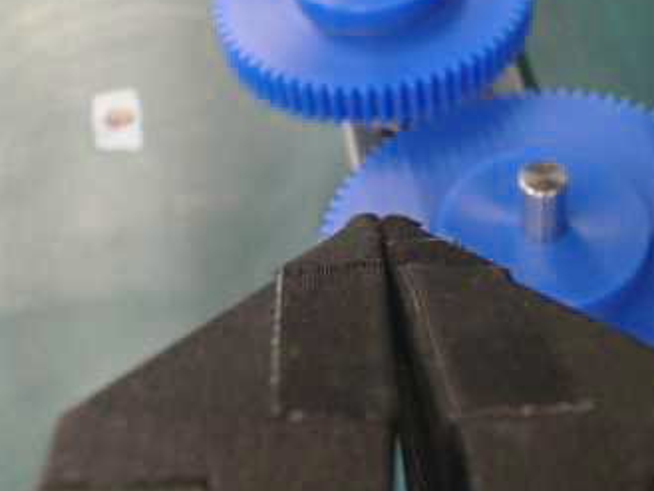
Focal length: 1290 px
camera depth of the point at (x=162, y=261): 445 millimetres
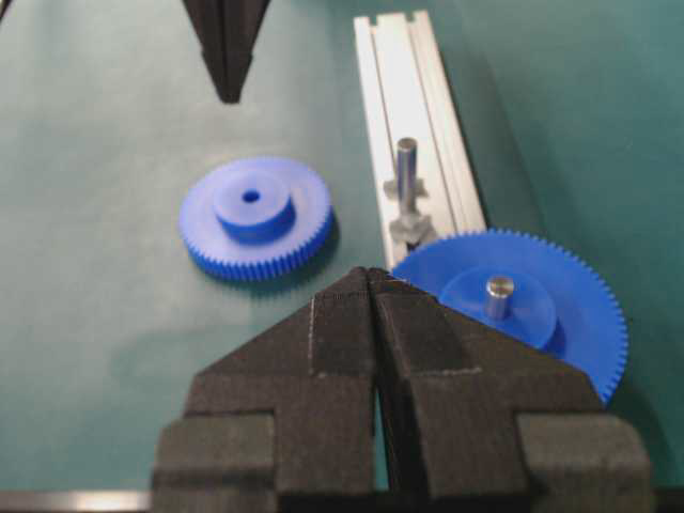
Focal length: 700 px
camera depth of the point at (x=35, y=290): 465 millimetres
